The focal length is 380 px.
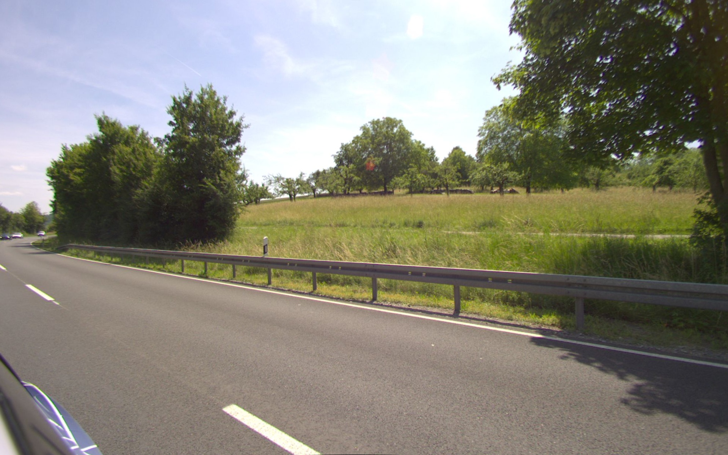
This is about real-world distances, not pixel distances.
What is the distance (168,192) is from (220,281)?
15624 mm

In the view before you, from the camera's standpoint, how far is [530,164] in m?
41.9

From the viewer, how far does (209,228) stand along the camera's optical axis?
2451 cm

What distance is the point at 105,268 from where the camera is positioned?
18306mm

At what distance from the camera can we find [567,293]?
221 inches

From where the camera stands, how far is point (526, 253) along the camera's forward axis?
1026 cm

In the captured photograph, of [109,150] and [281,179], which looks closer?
[109,150]

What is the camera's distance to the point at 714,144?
7819 mm

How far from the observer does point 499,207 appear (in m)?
22.0

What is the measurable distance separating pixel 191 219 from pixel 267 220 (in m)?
13.0

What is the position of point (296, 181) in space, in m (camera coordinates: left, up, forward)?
(10.16, 7.11, 61.77)

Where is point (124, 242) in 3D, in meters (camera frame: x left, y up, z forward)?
(18.82, -1.28, 30.40)

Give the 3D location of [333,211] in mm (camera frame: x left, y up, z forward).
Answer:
(2134, 1255, 32838)

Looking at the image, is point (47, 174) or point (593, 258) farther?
point (47, 174)

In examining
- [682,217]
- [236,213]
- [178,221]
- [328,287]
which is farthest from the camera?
[178,221]

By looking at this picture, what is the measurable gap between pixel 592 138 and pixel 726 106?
94.6 inches

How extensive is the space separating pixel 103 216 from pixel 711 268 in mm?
51579

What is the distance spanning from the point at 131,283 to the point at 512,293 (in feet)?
38.3

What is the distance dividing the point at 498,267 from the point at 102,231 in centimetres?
4652

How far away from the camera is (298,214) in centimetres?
3465

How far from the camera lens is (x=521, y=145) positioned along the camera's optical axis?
41828mm

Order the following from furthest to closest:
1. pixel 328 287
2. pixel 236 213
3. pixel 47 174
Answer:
pixel 47 174
pixel 236 213
pixel 328 287

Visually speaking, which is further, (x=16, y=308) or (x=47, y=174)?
(x=47, y=174)
